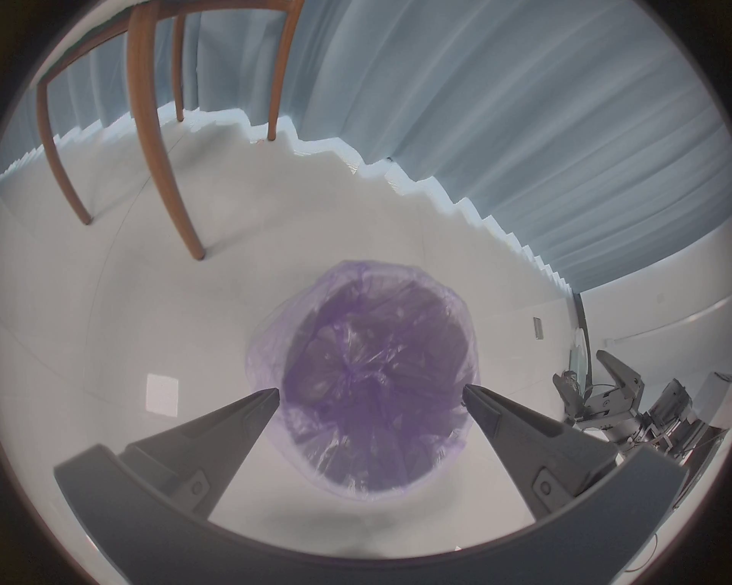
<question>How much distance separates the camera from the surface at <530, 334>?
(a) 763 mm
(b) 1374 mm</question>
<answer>a</answer>
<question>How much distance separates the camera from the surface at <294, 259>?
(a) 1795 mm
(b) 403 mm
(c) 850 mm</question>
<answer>b</answer>
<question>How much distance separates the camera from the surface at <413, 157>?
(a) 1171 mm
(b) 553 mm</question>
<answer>b</answer>
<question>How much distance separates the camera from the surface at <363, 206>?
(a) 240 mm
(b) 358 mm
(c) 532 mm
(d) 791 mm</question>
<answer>c</answer>
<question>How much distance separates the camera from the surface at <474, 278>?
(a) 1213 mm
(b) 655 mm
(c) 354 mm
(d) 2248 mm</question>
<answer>b</answer>
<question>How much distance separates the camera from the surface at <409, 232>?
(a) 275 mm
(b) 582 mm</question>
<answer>b</answer>
